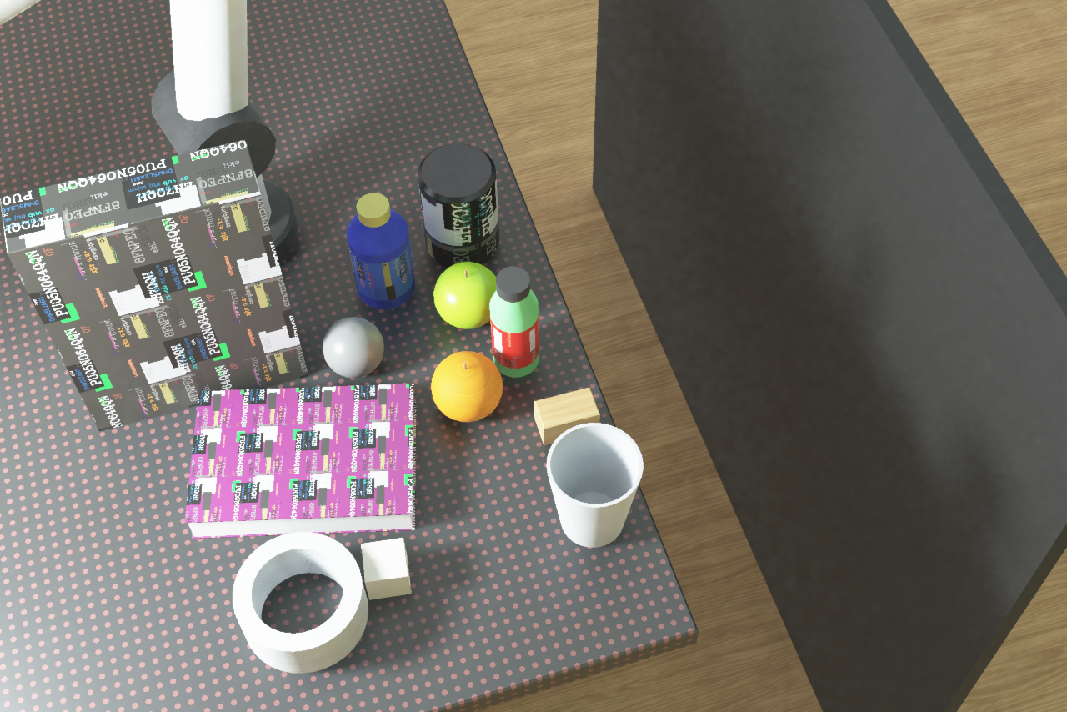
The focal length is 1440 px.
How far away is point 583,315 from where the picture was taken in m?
2.502

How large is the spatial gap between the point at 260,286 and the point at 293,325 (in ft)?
0.228

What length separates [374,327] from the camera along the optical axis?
1.337m

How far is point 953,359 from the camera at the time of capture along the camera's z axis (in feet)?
4.528

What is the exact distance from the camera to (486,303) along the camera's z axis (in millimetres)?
1348

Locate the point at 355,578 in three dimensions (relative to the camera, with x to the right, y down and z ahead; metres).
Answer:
(-0.147, 0.184, 1.192)

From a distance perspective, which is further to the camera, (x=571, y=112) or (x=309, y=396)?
(x=571, y=112)

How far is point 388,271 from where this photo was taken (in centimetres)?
135.2

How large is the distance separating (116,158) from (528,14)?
154.3 centimetres

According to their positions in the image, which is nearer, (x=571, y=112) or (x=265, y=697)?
(x=265, y=697)

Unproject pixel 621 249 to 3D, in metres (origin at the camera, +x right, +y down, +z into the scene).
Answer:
(0.157, -0.189, 2.565)

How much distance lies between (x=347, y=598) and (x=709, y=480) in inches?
47.96

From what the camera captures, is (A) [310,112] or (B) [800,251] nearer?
(A) [310,112]

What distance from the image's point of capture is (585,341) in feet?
8.110

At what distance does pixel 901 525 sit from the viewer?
1619 mm

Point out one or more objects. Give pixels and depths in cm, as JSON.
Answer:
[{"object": "bottle", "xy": [514, 323], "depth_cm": 128.4}]

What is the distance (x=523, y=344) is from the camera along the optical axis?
131.3cm

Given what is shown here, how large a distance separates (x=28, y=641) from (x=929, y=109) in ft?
2.989
